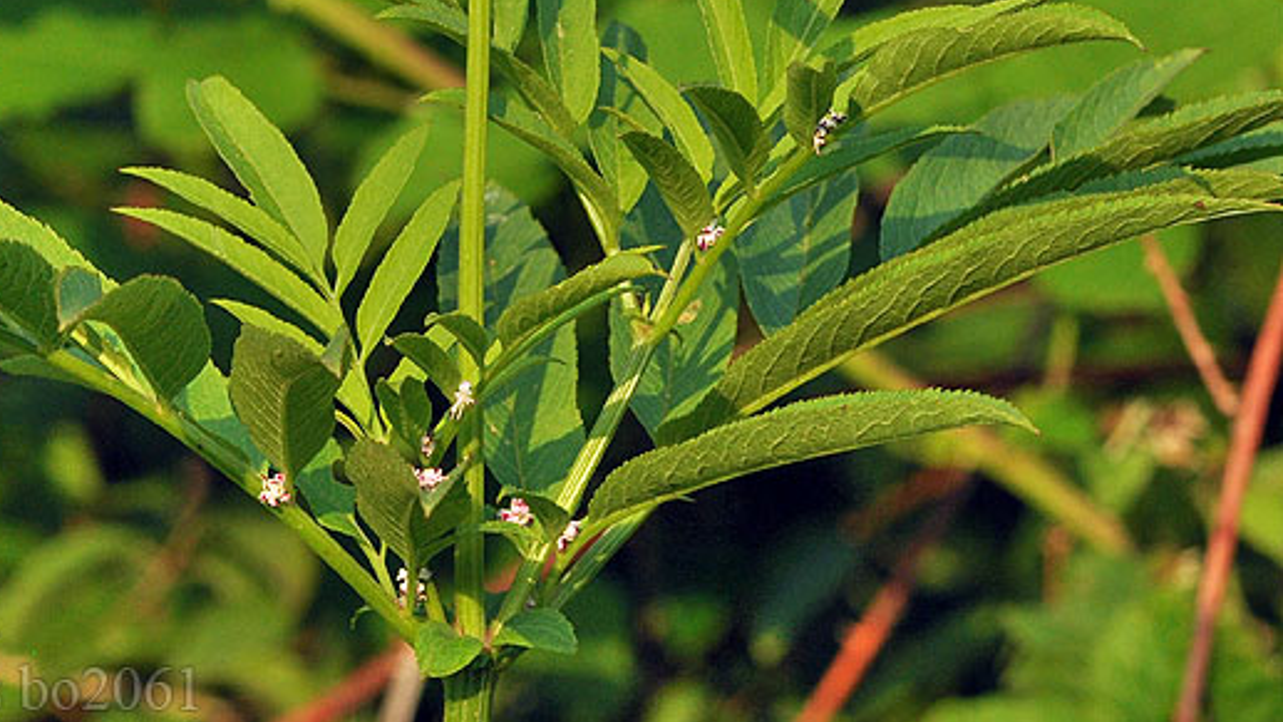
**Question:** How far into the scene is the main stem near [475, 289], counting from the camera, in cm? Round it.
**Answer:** 58 cm

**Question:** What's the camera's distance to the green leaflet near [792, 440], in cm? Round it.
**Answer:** 55 cm

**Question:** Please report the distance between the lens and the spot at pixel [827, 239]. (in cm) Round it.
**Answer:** 66 cm

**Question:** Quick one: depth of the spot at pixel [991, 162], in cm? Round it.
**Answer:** 63 cm

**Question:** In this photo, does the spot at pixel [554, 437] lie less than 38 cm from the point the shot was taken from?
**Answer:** nope

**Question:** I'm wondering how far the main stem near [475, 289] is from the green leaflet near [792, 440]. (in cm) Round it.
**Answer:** 7 cm

